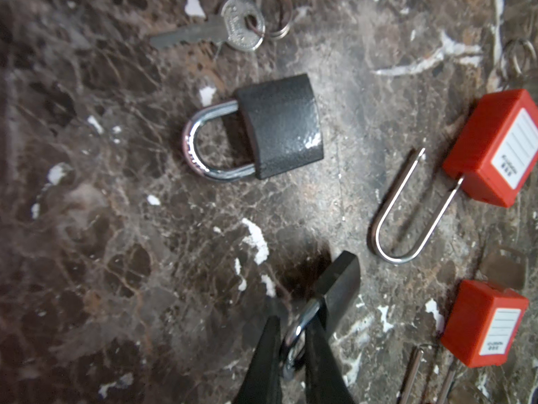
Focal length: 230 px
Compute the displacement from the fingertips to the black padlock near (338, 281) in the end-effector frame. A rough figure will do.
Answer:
20 millimeters to the right; 15 millimeters up; 9 millimeters forward
